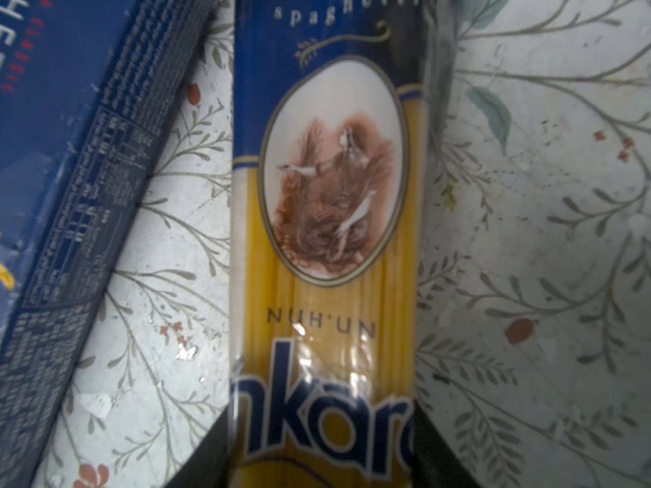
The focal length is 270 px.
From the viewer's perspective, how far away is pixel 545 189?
10.3 centimetres

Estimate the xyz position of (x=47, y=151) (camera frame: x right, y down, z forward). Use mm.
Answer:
(-86, -27, 83)

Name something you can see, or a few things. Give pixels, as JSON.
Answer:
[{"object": "yellow-and-navy ankara bag", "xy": [328, 212]}]

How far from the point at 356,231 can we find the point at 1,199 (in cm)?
10.7

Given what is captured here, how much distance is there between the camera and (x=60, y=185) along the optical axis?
0.278 feet

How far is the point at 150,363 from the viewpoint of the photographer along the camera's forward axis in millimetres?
112

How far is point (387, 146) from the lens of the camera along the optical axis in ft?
0.214

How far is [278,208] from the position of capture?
66 mm

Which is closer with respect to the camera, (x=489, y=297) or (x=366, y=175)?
(x=366, y=175)

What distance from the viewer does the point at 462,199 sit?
0.345ft

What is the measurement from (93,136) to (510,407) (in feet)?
0.548

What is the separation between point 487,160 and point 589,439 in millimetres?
99

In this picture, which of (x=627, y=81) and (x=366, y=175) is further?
(x=627, y=81)

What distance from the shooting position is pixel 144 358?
11.3cm

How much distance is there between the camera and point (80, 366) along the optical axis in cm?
11.5

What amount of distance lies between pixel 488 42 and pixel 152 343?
0.177 meters

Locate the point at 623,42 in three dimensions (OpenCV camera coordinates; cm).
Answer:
(11.3, -7.2, 10.3)
